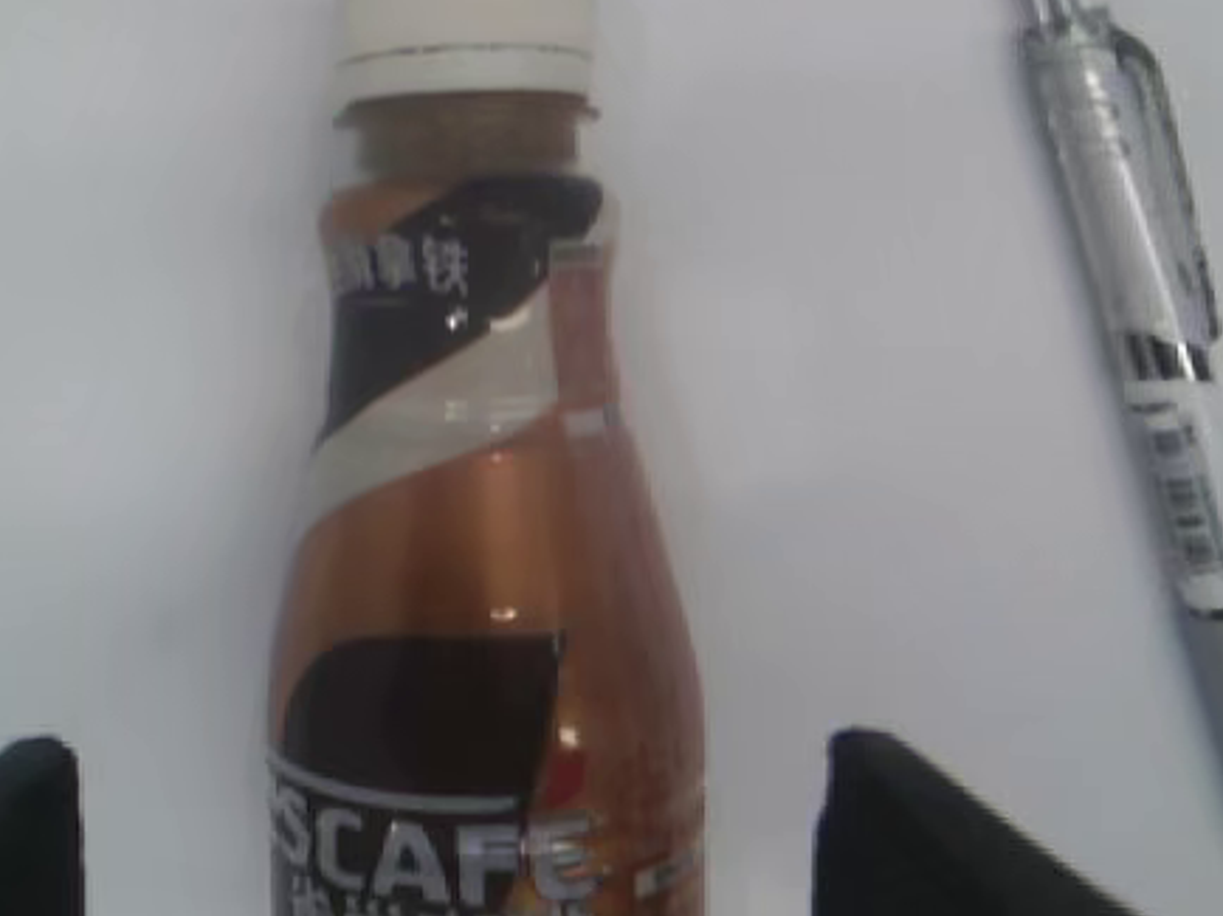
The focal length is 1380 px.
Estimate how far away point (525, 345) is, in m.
0.163
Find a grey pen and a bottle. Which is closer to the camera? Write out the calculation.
Grey pen: at (1094, 77), depth ≈ 18.7 cm
Bottle: at (488, 753), depth ≈ 15.9 cm
Depths: 15.9 < 18.7
Closer: bottle
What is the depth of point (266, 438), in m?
0.210
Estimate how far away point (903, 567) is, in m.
0.207
